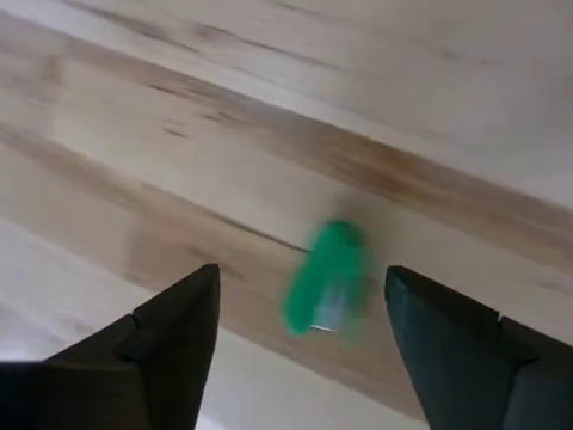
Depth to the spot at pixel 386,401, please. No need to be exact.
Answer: 14 cm.
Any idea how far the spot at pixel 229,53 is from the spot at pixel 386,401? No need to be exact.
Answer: 14 cm.
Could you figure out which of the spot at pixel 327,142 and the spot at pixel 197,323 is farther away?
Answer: The spot at pixel 327,142.
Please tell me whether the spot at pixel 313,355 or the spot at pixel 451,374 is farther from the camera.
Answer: The spot at pixel 313,355.
